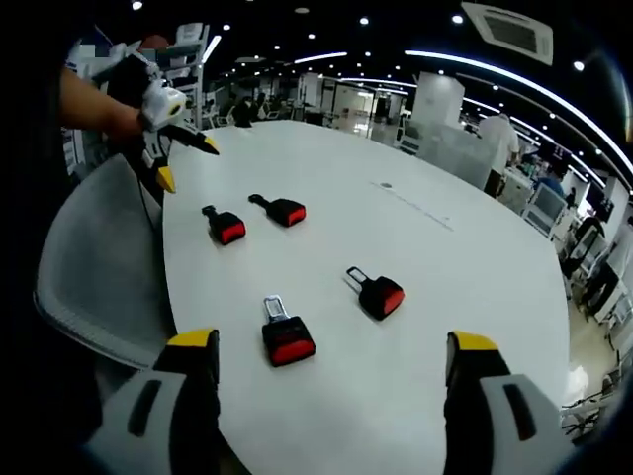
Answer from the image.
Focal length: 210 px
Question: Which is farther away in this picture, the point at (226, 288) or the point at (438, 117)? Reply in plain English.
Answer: I'd go with the point at (438, 117).

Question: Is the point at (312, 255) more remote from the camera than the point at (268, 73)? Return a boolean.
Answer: False

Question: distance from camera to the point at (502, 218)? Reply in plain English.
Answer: Around 57.4 cm.

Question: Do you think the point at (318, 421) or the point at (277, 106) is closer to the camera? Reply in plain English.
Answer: That would be the point at (318, 421).

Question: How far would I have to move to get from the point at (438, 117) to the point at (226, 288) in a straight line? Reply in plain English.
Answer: About 532.1 cm, straight-line.

